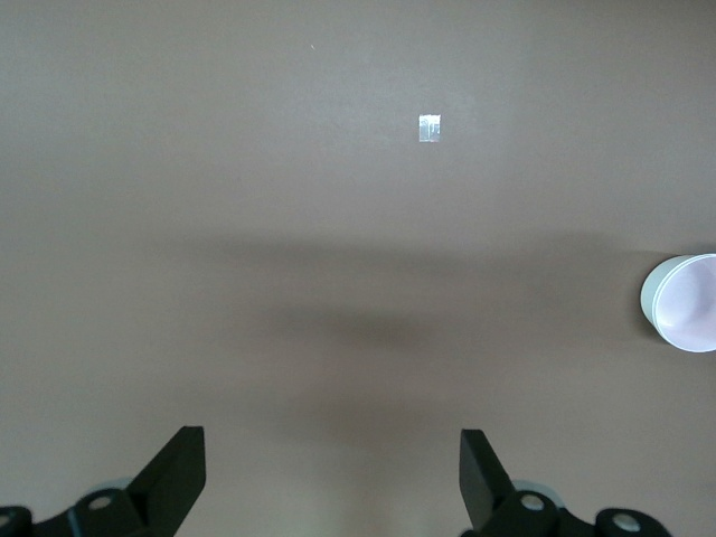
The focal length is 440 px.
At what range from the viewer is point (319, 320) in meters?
0.57

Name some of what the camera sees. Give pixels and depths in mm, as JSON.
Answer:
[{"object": "pale round bowl", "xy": [686, 305], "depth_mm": 529}]

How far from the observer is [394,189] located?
0.52m

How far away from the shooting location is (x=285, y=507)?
0.64 meters

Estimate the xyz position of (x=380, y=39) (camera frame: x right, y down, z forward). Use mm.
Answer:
(22, -259, 478)

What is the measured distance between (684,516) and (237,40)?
87.4cm

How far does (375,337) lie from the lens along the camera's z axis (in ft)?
1.87

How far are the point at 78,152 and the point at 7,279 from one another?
7.91 inches

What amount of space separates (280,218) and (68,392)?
1.296 feet

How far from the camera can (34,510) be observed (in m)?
0.66

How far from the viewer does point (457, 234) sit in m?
0.53

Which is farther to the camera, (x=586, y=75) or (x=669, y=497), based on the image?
(x=669, y=497)

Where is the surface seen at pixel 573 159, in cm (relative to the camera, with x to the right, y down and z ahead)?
(24.9, -13.4, 50.7)

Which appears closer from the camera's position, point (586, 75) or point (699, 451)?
point (586, 75)

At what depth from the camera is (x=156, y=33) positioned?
48.1cm

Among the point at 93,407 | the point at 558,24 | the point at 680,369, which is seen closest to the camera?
the point at 558,24

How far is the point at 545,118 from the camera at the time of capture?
0.50m

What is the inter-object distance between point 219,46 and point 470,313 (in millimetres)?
436
